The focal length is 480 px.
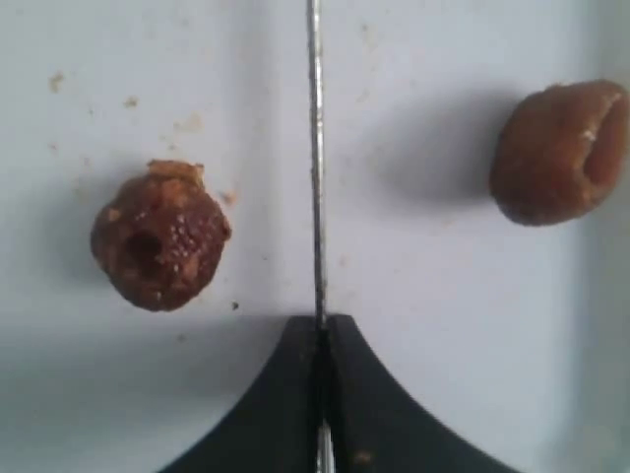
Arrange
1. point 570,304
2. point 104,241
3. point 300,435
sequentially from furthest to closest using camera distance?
point 570,304 > point 104,241 > point 300,435

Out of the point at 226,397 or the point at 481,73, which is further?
the point at 226,397

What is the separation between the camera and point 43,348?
0.397 feet

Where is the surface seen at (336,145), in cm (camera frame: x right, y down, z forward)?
(0.5, -1.6, 10.7)

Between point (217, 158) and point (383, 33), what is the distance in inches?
1.74

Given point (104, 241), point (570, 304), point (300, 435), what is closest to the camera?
point (300, 435)

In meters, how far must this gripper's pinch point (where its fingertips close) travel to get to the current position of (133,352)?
0.046

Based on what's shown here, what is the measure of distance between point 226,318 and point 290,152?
44mm

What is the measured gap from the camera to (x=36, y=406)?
4.95 inches

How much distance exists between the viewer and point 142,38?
10.1cm

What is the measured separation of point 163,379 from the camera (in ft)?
0.407

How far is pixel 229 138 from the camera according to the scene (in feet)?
0.349

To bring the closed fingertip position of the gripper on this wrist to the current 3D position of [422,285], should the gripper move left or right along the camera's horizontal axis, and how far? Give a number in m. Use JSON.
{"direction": "right", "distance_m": 0.025}

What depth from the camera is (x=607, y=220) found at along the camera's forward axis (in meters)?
0.112

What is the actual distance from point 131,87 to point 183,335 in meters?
0.060

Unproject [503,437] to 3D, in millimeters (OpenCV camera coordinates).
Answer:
(51, 59, 131)

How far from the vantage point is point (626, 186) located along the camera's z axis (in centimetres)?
10.9

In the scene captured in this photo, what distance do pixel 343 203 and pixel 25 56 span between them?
7.4 centimetres

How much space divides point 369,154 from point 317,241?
2.3 cm

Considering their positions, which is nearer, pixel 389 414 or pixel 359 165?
pixel 389 414

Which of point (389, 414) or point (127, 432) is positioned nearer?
point (389, 414)

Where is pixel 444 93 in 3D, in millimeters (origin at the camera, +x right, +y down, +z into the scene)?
(28, -27, 104)

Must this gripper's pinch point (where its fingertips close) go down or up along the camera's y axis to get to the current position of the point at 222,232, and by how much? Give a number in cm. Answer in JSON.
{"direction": "up", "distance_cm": 3.1}

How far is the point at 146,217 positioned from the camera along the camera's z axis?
93 mm

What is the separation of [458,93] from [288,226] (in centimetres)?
4.7

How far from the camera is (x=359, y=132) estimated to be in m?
0.107

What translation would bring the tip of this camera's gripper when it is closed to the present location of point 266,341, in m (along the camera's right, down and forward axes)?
(-0.013, -0.003, 0.001)
